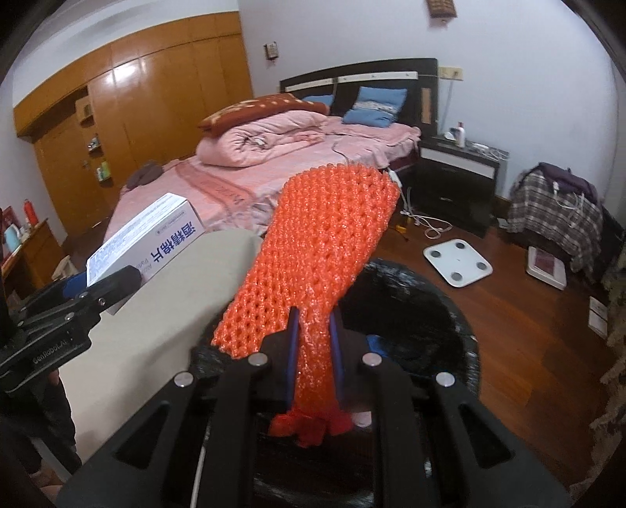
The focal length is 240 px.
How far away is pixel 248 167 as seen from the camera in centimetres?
112.3

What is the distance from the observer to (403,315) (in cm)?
32.2

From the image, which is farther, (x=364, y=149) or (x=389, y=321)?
(x=364, y=149)

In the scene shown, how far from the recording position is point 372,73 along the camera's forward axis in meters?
1.406

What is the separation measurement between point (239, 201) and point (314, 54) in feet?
6.530

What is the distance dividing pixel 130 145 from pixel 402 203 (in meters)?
3.203

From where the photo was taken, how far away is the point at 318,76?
1.831 metres

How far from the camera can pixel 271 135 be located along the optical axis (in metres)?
1.143

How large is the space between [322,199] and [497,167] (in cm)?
122.0

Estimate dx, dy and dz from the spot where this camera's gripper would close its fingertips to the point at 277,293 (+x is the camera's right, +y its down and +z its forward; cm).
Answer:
(-2.2, -1.5, 0.8)

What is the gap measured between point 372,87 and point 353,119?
1.197ft

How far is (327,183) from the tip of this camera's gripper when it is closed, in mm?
87

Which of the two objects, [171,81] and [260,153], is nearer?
[260,153]

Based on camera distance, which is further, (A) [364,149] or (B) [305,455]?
(A) [364,149]

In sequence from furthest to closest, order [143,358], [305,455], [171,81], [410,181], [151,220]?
[171,81], [410,181], [143,358], [305,455], [151,220]

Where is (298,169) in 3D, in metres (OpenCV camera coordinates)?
(-0.070, -0.387, 1.020)

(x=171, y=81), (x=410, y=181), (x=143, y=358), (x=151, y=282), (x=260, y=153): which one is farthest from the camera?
(x=171, y=81)

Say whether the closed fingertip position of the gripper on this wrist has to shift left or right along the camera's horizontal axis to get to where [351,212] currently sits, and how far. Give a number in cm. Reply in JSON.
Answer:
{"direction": "right", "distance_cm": 2.0}

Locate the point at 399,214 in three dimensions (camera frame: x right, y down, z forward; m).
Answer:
(0.526, -0.262, 1.402)

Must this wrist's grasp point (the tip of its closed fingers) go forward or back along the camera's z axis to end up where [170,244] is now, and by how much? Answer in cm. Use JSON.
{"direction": "forward", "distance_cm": 2.2}

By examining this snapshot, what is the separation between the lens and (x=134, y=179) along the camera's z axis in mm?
1535

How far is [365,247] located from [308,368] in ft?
0.216

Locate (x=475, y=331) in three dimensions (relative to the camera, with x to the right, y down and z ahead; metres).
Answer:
(0.607, 0.283, 0.720)

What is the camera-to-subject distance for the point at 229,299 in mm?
378

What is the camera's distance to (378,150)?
119.6cm

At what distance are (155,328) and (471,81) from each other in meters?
1.833

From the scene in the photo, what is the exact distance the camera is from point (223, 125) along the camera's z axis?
3.226ft
